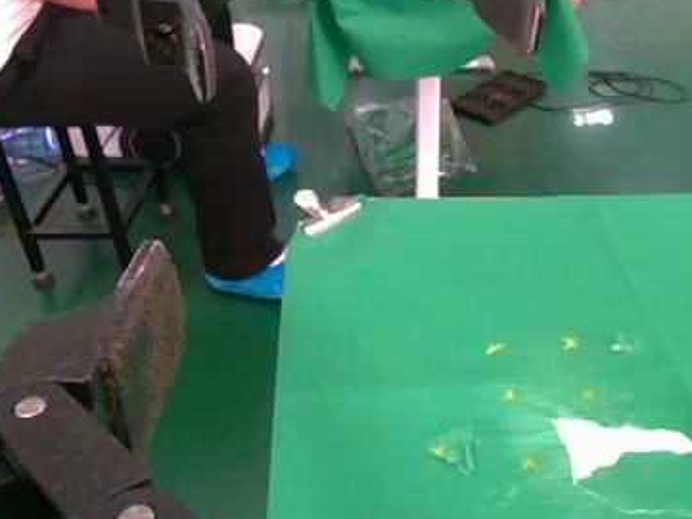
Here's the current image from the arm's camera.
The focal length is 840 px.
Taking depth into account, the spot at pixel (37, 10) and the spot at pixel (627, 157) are 169cm apart.
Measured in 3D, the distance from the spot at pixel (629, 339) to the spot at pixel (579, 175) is 177cm.
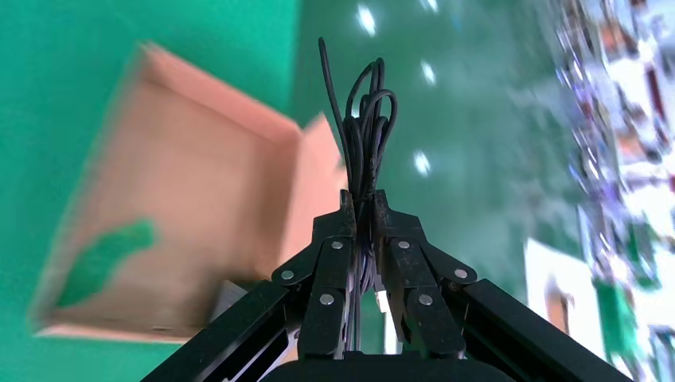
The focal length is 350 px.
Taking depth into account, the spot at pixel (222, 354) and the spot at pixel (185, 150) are 29cm apart.
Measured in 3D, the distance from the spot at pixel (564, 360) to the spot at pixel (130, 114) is 34cm.
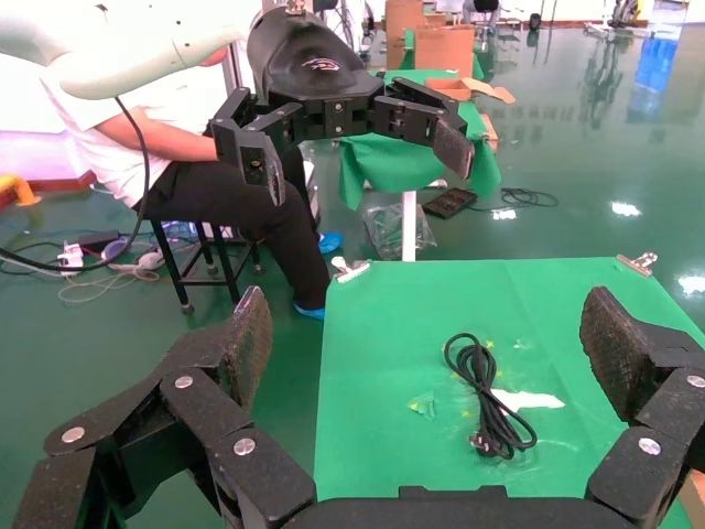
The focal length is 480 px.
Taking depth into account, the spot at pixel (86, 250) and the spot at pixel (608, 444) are 251cm apart.
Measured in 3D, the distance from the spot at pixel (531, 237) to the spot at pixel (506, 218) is 22cm.
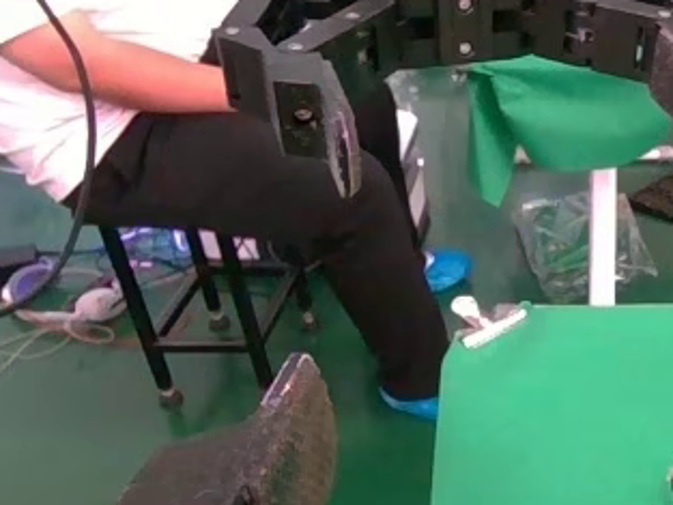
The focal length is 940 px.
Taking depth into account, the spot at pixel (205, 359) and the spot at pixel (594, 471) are 163cm apart.
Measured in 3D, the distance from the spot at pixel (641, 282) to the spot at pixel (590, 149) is 85cm.
